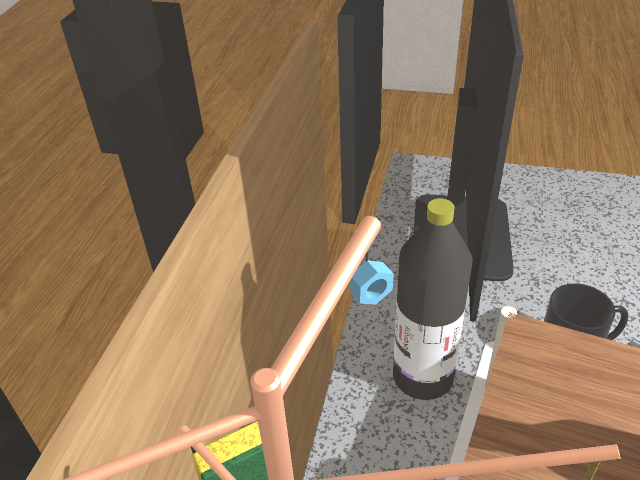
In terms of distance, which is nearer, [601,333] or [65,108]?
[601,333]

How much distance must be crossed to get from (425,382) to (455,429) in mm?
73

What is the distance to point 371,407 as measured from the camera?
0.893 metres

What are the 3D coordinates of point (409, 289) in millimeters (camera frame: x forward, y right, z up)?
(774, 108, -60)

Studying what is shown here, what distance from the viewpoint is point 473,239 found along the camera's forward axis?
0.883m

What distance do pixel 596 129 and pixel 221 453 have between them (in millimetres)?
2830

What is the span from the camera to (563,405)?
69.6 cm

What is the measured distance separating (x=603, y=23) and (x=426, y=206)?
10.466 feet

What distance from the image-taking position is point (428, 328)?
79.9 centimetres

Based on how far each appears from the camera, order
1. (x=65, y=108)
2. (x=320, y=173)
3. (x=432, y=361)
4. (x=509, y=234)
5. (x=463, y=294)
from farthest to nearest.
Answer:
(x=65, y=108)
(x=320, y=173)
(x=509, y=234)
(x=432, y=361)
(x=463, y=294)

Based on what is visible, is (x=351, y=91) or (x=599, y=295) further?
(x=351, y=91)

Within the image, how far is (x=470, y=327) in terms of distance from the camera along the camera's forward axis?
99.4 centimetres

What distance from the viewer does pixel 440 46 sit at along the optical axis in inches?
120.41

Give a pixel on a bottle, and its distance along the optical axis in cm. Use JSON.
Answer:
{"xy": [430, 304], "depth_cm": 77.1}

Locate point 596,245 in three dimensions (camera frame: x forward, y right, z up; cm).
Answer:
(112.3, 48.6, -1.0)

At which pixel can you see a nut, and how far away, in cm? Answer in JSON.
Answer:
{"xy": [367, 277], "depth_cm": 41.3}

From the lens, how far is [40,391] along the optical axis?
194.3 centimetres

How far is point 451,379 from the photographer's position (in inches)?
35.23

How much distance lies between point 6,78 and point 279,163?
3.069 meters
